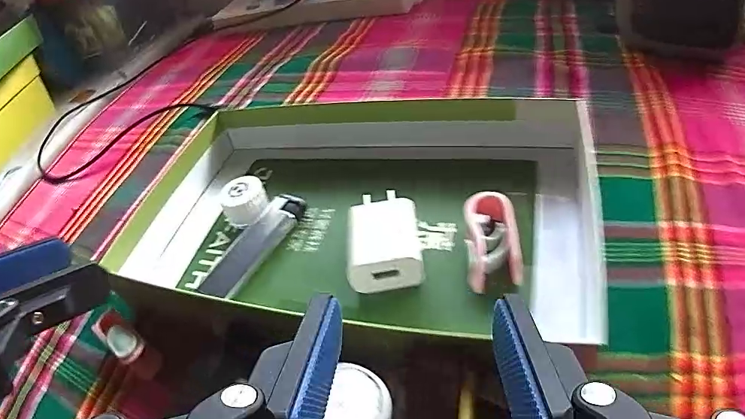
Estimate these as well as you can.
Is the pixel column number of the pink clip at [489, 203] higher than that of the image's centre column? yes
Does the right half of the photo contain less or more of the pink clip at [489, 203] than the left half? more
